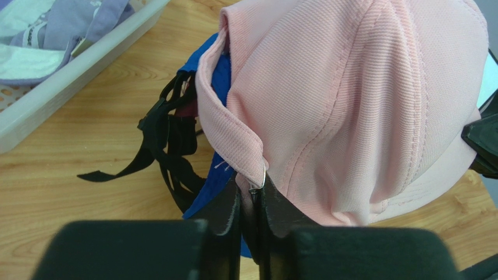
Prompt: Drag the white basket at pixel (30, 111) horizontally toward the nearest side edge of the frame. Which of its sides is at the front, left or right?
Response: left

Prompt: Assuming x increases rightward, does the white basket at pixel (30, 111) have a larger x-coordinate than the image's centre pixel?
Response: no

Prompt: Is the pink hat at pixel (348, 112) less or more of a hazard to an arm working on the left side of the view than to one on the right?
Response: less

